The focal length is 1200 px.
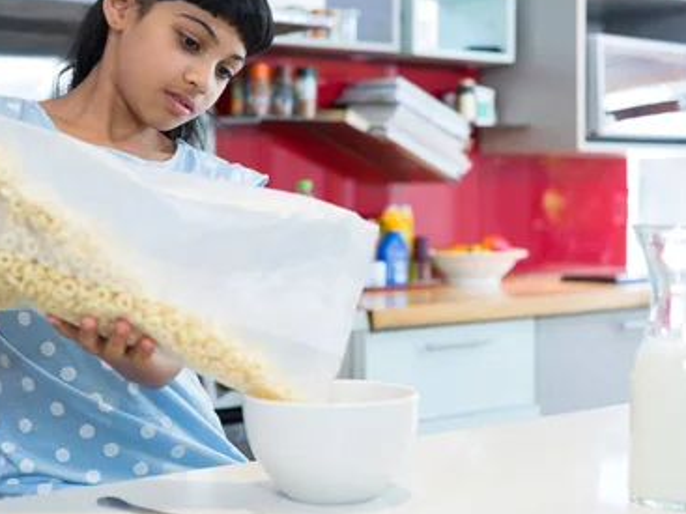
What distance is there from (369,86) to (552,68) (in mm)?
596

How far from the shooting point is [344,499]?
97 cm

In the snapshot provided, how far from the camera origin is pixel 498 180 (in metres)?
3.83

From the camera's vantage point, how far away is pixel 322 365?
3.14ft

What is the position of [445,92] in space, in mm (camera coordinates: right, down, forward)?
(314, -502, 3657)

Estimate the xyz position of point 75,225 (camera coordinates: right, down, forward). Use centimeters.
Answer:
(-20, -2, 92)

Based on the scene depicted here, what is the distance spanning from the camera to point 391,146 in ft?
10.8

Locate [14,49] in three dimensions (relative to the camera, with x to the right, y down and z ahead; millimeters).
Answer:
(-776, -489, 2839)

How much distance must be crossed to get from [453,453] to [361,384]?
0.59 ft

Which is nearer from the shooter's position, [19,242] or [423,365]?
[19,242]

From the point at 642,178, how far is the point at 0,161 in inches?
175

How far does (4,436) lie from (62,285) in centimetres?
48

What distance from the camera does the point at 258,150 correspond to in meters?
3.25

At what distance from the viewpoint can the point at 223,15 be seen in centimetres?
144

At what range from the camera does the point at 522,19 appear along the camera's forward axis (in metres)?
3.59

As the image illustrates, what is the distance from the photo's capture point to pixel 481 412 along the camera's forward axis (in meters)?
2.94

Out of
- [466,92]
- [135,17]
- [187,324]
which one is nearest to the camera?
[187,324]

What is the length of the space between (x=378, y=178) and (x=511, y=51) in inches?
21.8

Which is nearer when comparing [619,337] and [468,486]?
[468,486]

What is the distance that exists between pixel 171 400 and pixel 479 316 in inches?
62.1

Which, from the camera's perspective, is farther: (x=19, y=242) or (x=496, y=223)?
(x=496, y=223)

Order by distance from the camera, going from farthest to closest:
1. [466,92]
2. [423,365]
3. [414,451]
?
1. [466,92]
2. [423,365]
3. [414,451]

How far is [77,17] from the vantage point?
8.74 feet
